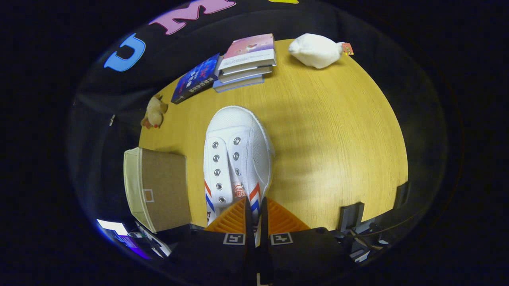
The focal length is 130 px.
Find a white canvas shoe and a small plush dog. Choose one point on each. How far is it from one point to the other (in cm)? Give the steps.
White canvas shoe: pixel (237, 156), depth ≈ 13.3 cm
Small plush dog: pixel (154, 112), depth ≈ 45.7 cm
Gap across the image ≈ 52.1 cm
Depth gap = 45.7 - 13.3 = 32.4 cm
Total distance = √(gap across the image² + depth gap²) = √(52.1² + 32.4²) = 61.4 cm
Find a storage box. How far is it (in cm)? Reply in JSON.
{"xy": [159, 188], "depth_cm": 25.7}
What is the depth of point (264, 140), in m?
0.14
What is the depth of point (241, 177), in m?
0.13
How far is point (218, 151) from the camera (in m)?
0.14
